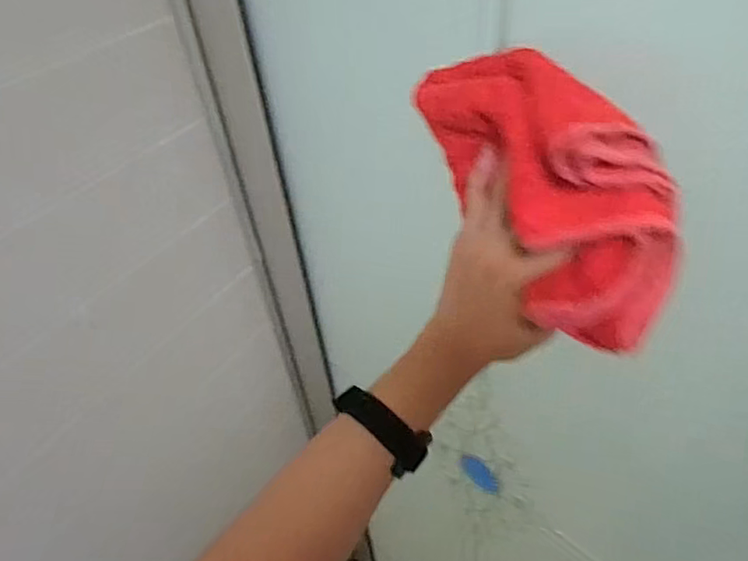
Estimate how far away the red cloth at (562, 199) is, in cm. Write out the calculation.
Opposite edges: (467, 60), (638, 350)
Real size ≈ 19.6 cm
Apparent size = √((638 − 467)² + (350 − 60)²) = 337 px
Focal length ≈ 570 px
Distance = focal length × real size ÷ apparent size = 570 × 19.6 ÷ 337 = 33.2 cm
